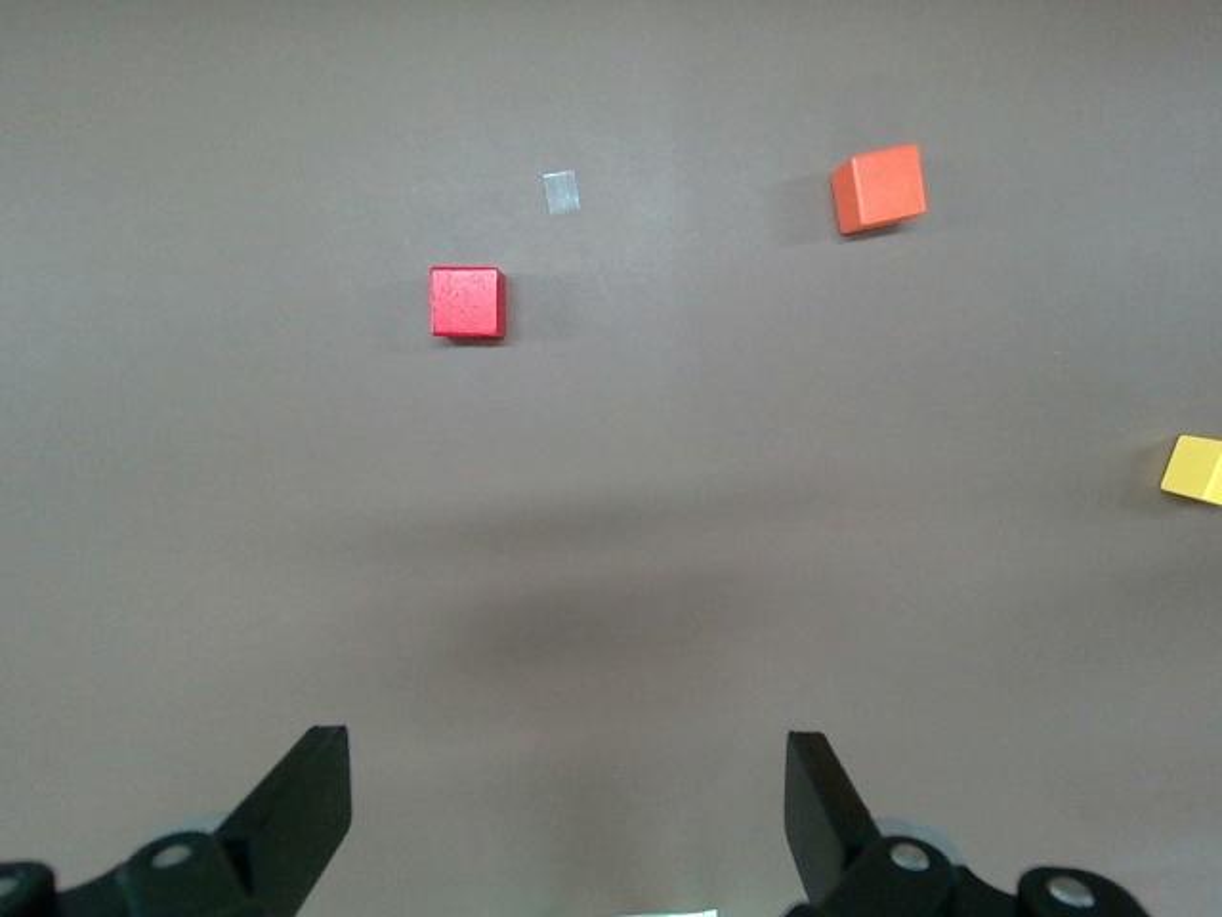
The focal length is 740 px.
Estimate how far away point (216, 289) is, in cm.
57.1
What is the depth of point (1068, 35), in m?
0.568
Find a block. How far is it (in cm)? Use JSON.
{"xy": [875, 186], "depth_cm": 53.9}
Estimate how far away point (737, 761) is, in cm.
65.8
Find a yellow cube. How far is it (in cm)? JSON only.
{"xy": [1194, 469], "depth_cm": 60.6}
